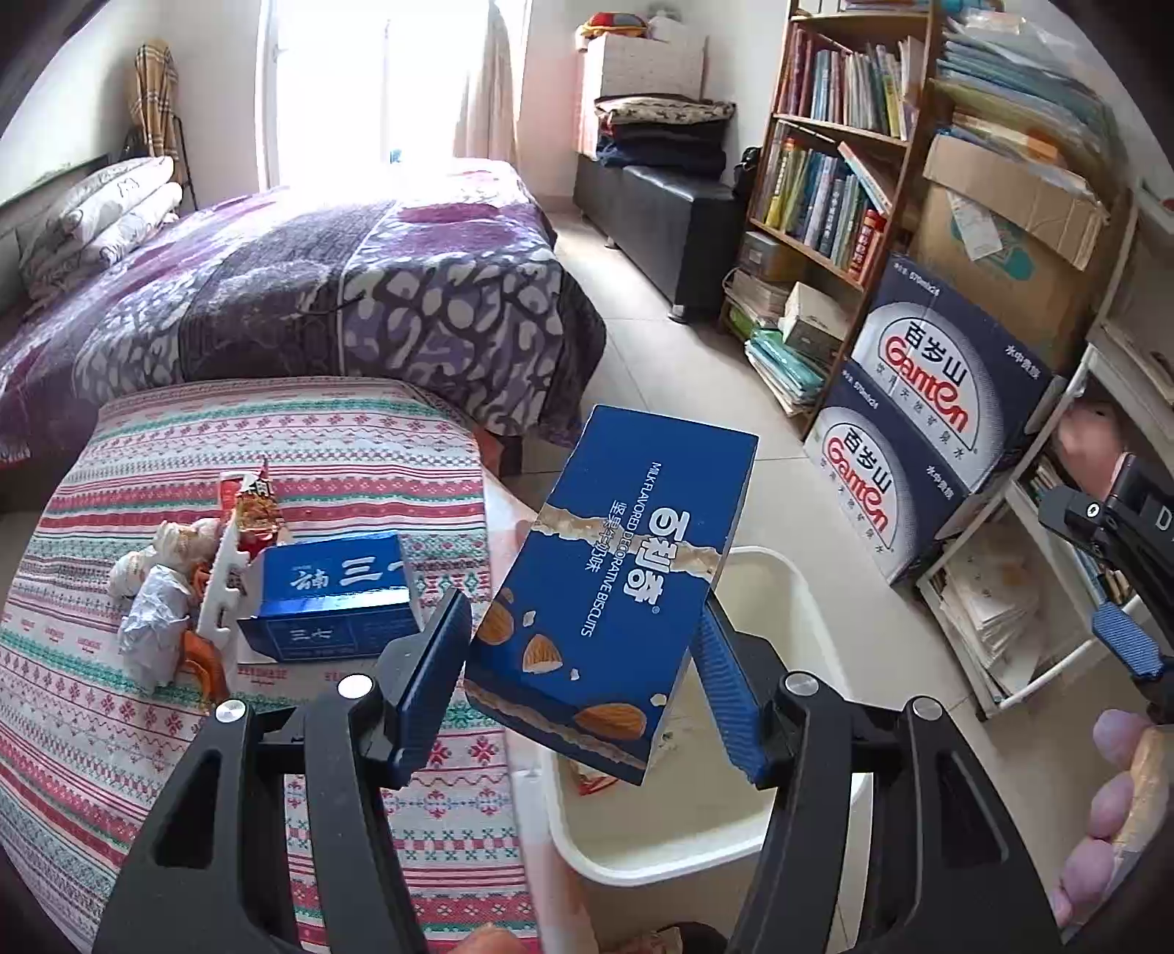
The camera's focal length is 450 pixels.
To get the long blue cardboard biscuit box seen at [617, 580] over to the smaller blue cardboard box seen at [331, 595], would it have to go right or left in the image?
Left
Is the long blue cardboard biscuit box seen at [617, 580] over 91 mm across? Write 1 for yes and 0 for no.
0
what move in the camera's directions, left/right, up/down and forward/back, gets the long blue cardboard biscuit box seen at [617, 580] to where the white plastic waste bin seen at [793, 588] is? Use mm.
163 mm to the right, 59 mm down, 218 mm forward
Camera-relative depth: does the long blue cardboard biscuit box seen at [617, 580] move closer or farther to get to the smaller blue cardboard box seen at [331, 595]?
Farther
